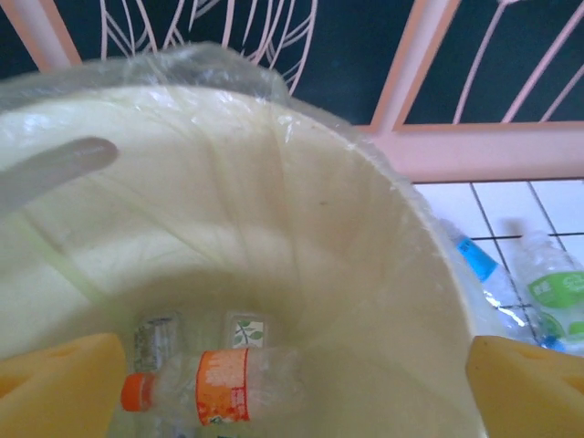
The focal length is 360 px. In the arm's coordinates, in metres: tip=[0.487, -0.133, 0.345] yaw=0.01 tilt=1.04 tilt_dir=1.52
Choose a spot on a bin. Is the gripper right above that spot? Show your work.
Bin: at (384, 245)
Where the gripper would land: (262, 421)
Gap right in the picture ≈ 0.053 m
Gap up in the picture ≈ 0.068 m
Picture right, in the arm's axes = (cos(yaw), sin(yaw)) = (cos(0.01), sin(0.01)) = (1.000, 0.010)
Picture up, in the arm's axes = (-sin(yaw), cos(yaw)) = (-0.010, 1.000)
Move = gap right × picture right + gap up × picture up = 0.053 × (1.000, 0.010) + 0.068 × (-0.010, 1.000) = (0.052, 0.069) m
Goal = tip + move = (0.487, -0.133) + (0.052, 0.069) = (0.539, -0.064) m
Distance to move = √(0.052² + 0.069²) = 0.086 m
Lined up (within 0.02 m)? 0.086 ≥ 0.02, so no
